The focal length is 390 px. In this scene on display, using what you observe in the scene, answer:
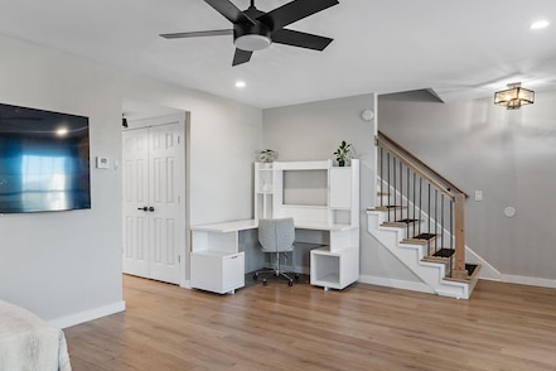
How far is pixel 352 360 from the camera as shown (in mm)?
2755

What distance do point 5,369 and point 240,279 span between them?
9.70 feet

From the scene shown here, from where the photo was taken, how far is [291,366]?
2.65 meters

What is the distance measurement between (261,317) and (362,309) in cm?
105

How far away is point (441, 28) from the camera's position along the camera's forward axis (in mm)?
3095

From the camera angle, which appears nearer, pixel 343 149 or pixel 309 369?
pixel 309 369

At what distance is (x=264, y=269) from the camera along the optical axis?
225 inches

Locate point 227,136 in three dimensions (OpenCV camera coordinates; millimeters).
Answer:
(-683, -638, 5330)

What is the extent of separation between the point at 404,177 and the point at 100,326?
446 cm

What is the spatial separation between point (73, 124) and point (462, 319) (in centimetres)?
397

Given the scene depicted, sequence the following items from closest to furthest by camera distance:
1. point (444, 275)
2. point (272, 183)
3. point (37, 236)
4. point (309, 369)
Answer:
point (309, 369)
point (37, 236)
point (444, 275)
point (272, 183)

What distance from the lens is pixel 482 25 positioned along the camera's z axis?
3.06m

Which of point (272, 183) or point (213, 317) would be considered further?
point (272, 183)

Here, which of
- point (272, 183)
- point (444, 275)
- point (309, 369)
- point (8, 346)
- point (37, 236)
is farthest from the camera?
point (272, 183)

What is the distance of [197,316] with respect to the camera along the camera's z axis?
12.2 ft

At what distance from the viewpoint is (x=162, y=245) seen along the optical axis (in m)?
5.06

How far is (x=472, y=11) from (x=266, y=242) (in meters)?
3.09

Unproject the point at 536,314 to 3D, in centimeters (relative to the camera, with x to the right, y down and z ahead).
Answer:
(253, 128, 385)

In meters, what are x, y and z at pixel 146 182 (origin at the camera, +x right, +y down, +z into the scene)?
(-1.76, -0.03, 5.24)

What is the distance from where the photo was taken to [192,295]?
4450 millimetres

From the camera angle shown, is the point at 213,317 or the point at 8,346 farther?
the point at 213,317

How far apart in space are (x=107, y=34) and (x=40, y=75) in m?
0.72

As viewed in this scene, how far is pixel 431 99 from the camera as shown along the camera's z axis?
5708 millimetres
